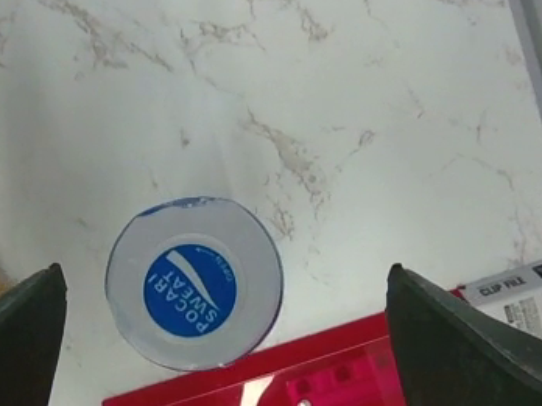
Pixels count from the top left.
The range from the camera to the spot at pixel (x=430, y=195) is 38 centimeters.
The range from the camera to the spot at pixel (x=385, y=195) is 38 centimeters.
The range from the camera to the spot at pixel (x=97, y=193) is 36 centimeters.
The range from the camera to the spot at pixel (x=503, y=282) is 37 centimeters.
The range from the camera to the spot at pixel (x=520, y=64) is 40 centimeters.
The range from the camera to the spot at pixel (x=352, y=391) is 36 centimeters.
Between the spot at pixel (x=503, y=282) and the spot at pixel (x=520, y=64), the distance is 14 centimeters.
